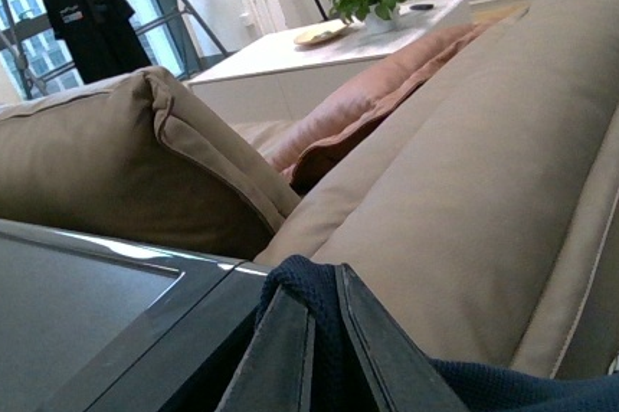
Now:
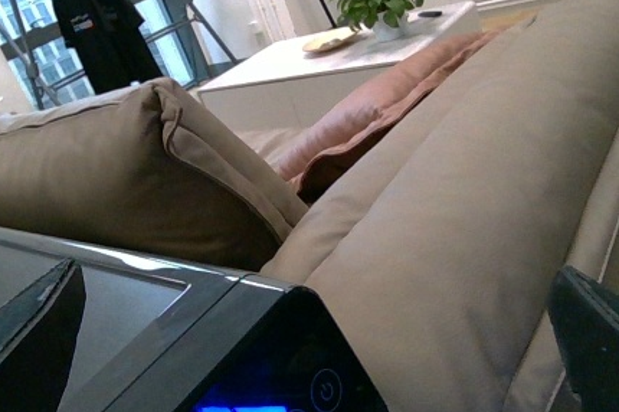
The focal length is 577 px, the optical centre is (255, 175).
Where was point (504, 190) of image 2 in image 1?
[499, 180]
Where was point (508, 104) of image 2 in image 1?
[503, 94]
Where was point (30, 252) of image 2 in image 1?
[19, 242]
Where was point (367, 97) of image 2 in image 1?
[360, 88]
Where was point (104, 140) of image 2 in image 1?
[94, 129]
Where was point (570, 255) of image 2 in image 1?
[565, 244]
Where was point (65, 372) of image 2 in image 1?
on the gripper
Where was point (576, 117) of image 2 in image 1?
[570, 107]
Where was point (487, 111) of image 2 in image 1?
[481, 101]
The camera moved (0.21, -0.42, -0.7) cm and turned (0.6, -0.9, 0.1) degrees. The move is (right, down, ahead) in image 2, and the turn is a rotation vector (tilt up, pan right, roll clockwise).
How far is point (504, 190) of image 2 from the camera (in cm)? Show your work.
Same point in image 1: (499, 180)
Lens distortion: small
Corrected for the turn = (499, 180) rotated by (-0.6, 0.9, -0.1) degrees = (510, 186)
Parallax in x = 510 − 504 = 6 px, too small to triangulate
Estimated depth ≈ 52.0 cm
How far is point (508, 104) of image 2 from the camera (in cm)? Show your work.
Same point in image 1: (503, 94)
Lens distortion: small
Corrected for the turn = (503, 94) rotated by (-0.6, 0.9, -0.1) degrees = (513, 99)
Parallax in x = 513 − 508 = 5 px, too small to triangulate
Estimated depth ≈ 65.7 cm
